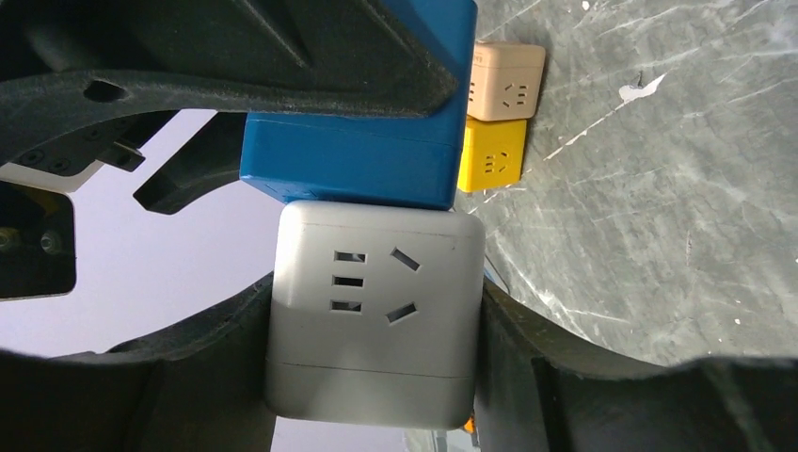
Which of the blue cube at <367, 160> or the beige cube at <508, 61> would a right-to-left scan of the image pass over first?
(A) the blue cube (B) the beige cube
(B) the beige cube
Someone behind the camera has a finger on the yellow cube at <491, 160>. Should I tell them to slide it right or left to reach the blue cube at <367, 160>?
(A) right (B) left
(B) left
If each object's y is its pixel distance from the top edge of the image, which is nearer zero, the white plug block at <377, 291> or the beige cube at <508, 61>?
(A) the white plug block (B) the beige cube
(B) the beige cube
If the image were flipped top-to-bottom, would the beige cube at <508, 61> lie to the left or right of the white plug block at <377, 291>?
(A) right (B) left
(A) right
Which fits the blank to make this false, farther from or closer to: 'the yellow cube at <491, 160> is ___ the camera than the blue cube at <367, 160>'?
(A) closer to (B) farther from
(A) closer to
